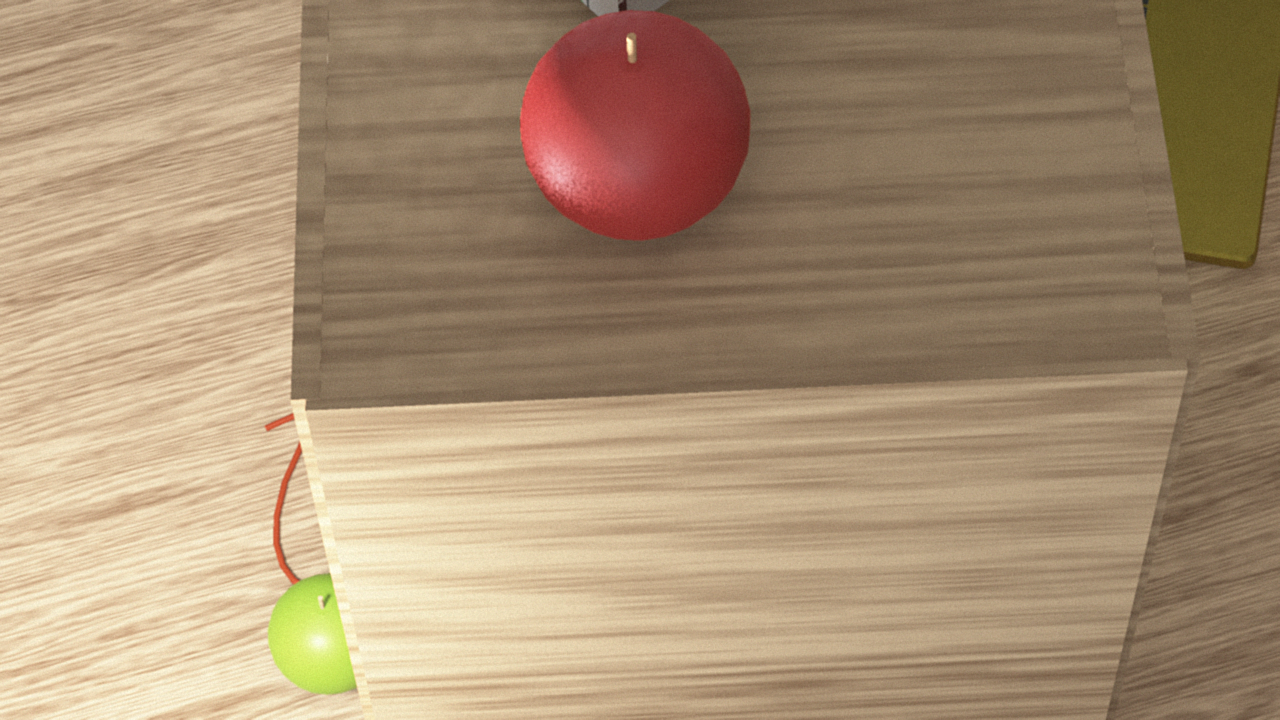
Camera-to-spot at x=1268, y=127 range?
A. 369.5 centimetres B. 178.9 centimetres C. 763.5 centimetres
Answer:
B.
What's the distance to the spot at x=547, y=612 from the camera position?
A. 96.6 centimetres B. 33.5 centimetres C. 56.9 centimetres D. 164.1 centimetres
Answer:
A.
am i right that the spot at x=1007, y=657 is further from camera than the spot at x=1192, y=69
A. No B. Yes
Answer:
A.
